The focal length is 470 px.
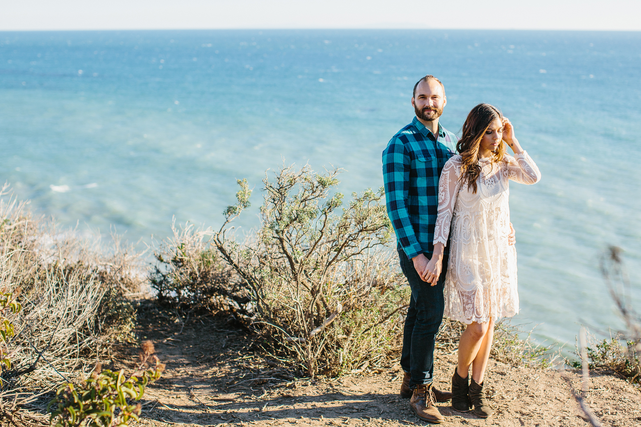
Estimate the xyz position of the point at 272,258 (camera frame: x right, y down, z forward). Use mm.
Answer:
(-387, 357, 3779)

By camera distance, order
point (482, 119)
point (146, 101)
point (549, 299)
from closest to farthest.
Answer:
point (482, 119)
point (549, 299)
point (146, 101)

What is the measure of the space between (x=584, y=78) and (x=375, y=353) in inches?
1975

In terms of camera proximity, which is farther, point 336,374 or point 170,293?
point 170,293

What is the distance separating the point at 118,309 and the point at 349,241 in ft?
6.90

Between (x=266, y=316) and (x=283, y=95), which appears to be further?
(x=283, y=95)

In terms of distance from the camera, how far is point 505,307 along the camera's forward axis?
2939 millimetres

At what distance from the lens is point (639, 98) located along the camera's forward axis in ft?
104

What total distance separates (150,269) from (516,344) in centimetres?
383

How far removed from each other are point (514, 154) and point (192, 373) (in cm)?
292

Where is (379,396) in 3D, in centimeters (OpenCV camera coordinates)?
(41, 127, 327)

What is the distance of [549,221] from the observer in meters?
12.9

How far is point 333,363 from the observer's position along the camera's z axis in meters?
3.53

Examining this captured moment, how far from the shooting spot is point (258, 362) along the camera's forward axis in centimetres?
382

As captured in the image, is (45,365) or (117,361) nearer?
(45,365)

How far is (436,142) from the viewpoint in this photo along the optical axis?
117 inches

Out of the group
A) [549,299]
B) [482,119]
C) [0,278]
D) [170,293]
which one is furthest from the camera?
[549,299]

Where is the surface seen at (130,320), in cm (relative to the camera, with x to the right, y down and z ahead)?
(-163, 92, 405)

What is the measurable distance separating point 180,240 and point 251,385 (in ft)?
6.73

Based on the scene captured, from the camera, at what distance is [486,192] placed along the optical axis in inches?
110

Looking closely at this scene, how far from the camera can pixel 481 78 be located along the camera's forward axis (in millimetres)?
44219

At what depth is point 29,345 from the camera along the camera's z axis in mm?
3230

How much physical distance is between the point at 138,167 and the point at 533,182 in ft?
56.1
